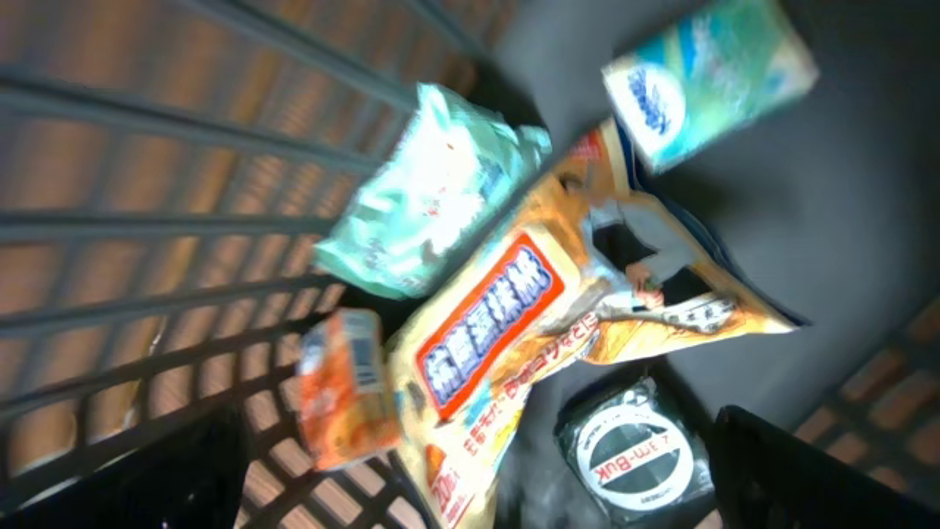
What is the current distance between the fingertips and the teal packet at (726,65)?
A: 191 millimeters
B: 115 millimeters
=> A
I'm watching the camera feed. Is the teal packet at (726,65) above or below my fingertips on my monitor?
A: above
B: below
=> A
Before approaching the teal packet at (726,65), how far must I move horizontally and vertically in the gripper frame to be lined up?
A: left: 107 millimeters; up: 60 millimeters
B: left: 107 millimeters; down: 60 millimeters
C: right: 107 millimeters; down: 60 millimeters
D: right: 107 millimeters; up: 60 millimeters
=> D
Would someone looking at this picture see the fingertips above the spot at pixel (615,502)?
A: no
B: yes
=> B
